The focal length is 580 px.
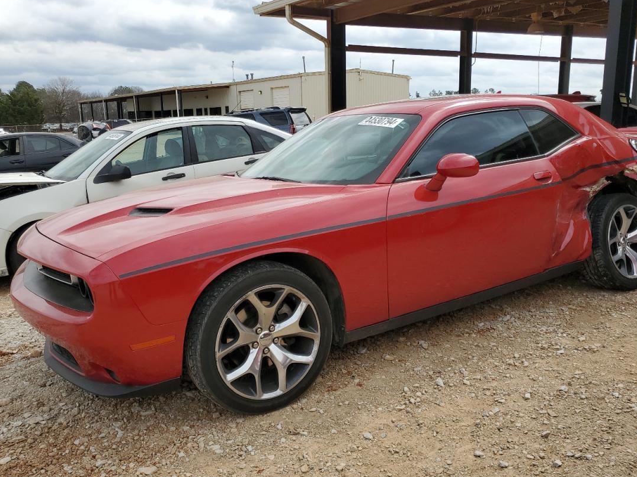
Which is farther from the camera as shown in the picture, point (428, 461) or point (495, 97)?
point (495, 97)

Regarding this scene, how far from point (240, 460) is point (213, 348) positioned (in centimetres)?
52

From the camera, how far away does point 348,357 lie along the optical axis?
3541 millimetres

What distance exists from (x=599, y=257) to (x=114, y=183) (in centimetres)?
457

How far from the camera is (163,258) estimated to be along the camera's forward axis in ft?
8.48

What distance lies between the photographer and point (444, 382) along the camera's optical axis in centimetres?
316

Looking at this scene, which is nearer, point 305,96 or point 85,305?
point 85,305

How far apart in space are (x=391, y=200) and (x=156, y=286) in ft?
4.42

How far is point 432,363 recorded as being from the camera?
11.1 feet

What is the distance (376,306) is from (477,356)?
0.77m

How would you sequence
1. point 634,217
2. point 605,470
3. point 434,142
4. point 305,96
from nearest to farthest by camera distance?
point 605,470
point 434,142
point 634,217
point 305,96

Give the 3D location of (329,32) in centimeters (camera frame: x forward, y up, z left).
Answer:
(1266, 446, -24)

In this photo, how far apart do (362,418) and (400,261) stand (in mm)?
883

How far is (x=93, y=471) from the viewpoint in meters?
2.57

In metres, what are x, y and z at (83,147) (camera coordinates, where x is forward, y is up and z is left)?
(6.78, 1.05, 2.69)

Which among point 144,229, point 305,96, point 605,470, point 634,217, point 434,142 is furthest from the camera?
point 305,96

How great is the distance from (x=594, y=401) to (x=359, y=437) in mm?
1225

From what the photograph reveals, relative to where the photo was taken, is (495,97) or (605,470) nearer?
(605,470)

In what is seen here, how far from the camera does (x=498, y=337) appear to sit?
372 centimetres

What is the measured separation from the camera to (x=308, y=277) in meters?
2.95

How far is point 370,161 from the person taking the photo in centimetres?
344

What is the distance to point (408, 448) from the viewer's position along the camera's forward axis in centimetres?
258

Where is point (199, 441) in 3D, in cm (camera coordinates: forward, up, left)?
(275, -97, 57)
